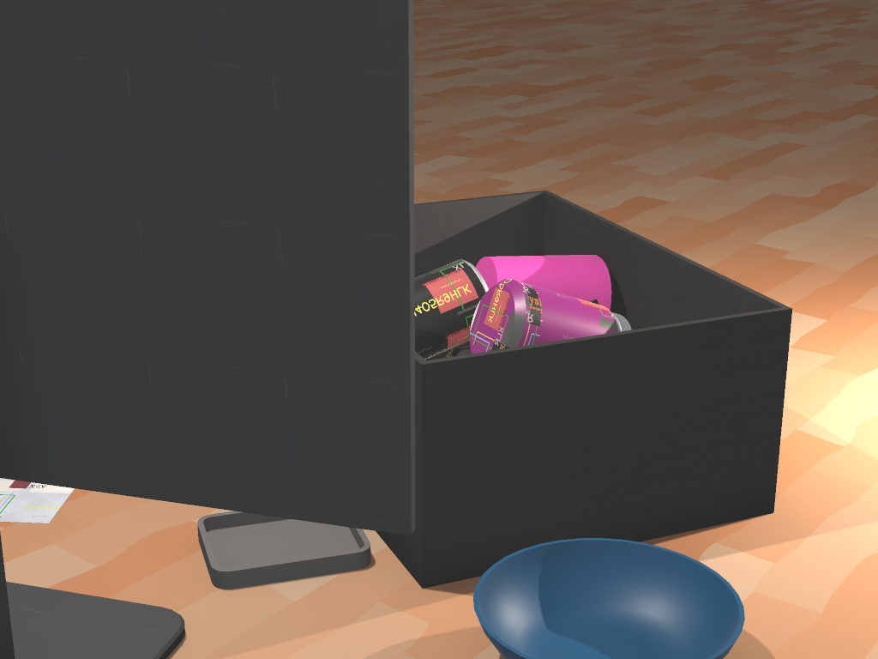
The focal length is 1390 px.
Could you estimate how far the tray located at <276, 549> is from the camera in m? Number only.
1.034
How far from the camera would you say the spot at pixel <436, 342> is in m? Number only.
1.136
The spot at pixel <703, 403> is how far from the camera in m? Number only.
1.035
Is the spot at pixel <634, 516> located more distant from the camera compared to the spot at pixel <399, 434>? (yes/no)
yes
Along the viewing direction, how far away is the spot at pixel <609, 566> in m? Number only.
0.960
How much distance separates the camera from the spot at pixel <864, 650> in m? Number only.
0.912
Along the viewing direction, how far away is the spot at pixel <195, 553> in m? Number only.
1.035
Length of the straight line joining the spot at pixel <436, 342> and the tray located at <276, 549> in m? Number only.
0.219
